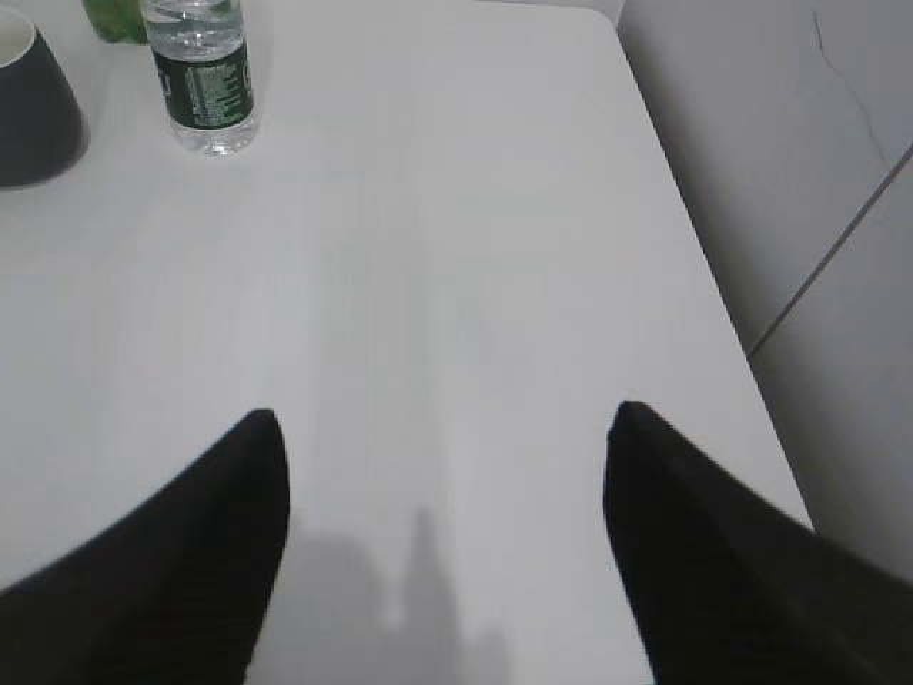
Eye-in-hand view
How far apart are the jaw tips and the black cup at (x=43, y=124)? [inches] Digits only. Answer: 16.4
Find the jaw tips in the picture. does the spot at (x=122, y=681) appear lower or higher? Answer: lower
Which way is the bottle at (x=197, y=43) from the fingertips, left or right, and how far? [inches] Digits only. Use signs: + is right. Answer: -5.6
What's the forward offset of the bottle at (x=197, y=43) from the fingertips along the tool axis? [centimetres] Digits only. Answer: 34.8
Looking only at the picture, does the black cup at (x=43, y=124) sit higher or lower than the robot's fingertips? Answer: higher
